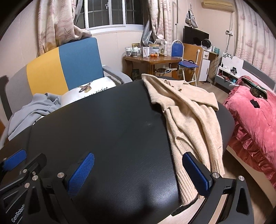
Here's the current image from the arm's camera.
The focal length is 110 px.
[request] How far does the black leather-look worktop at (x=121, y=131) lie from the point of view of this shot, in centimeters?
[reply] 30.8cm
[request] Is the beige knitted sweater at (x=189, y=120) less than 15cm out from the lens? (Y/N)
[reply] N
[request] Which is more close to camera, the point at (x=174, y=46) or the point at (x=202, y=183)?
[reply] The point at (x=202, y=183)
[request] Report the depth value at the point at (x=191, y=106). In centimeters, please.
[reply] 28.3cm
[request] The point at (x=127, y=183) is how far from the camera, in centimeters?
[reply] 19.6cm
